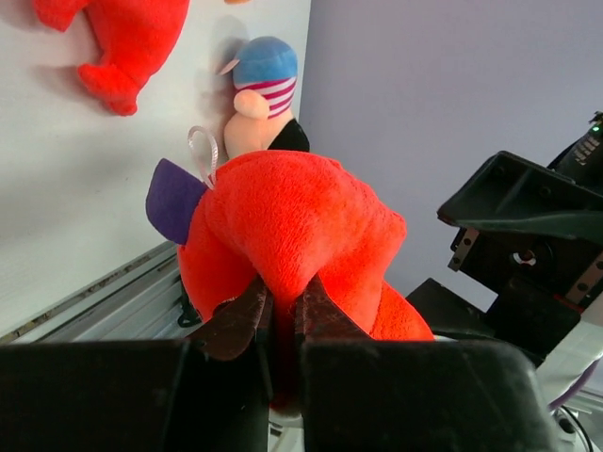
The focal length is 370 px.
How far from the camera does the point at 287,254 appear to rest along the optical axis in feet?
0.387

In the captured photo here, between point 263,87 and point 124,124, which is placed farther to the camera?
point 263,87

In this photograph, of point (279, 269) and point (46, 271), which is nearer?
point (279, 269)

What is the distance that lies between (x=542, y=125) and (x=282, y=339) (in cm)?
65.5

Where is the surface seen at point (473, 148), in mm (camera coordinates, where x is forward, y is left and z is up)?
(635, -293, 144)

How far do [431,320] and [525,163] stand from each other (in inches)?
4.85

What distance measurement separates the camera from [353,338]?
7.6 cm

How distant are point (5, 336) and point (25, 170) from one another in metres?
0.111

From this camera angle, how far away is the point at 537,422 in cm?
2.9

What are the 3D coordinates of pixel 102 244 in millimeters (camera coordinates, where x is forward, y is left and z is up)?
(300, 166, -11)

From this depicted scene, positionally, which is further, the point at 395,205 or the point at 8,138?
the point at 395,205

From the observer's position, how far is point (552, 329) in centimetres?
26.0

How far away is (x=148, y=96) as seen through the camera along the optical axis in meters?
0.308

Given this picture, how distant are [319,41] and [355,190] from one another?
0.595m

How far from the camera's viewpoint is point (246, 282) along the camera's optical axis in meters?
0.145

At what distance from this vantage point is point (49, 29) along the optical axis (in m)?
0.220

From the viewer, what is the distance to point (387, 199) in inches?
28.25

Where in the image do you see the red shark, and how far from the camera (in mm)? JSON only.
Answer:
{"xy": [293, 217], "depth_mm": 125}
